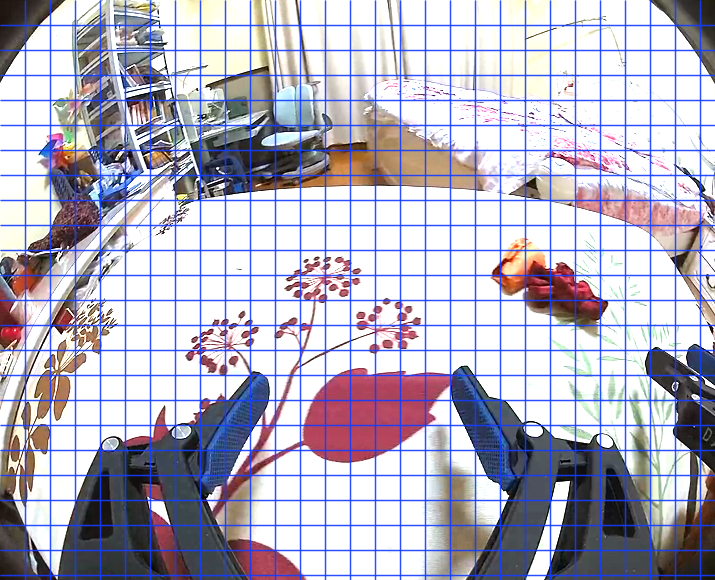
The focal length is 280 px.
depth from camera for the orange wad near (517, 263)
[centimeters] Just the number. 18.0
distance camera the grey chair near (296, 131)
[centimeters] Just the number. 212.9
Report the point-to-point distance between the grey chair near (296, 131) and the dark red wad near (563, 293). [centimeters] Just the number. 250.4
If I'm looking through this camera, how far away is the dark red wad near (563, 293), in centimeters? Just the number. 15.5
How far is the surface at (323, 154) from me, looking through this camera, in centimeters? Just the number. 223.7
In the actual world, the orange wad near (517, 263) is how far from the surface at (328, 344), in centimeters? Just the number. 14.4
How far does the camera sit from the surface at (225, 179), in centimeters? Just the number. 153.1
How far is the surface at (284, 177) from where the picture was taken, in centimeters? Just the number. 204.5
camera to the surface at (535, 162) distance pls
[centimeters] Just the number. 45.1
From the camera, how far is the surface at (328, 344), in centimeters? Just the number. 16.6
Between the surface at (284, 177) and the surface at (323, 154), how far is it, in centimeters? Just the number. 44.5
